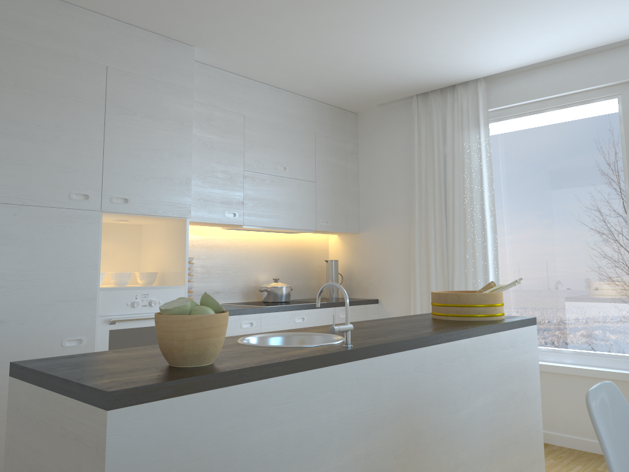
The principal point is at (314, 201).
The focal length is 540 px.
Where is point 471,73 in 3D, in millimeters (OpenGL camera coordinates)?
(1208, 986, -4184)

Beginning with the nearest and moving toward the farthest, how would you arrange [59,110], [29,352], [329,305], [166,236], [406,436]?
[406,436], [29,352], [59,110], [166,236], [329,305]

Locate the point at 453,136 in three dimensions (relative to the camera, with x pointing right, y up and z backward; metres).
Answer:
(1.14, 0.54, -4.45)

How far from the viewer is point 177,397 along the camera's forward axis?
4.25ft

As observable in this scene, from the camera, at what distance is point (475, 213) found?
4217mm

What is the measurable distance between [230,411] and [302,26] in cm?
255

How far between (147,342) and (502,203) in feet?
9.18

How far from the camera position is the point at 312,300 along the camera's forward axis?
4789 mm

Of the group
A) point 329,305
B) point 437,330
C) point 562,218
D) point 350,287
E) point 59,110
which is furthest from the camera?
point 350,287

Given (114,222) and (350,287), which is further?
(350,287)

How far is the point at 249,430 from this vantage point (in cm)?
144

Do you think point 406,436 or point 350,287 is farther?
point 350,287

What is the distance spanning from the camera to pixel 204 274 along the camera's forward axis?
424cm

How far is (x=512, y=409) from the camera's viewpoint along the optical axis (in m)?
2.60

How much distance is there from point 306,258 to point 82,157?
99.6 inches

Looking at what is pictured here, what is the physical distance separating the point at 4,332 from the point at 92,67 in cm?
150

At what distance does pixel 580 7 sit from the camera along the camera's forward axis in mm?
3137

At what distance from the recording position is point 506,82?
13.9ft

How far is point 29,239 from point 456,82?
10.7 feet

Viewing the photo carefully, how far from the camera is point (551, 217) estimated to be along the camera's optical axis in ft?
13.1

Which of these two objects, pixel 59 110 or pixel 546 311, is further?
pixel 546 311

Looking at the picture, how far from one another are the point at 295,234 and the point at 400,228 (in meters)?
0.96

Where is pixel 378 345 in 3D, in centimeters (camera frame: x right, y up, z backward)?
(22, -50, -188)
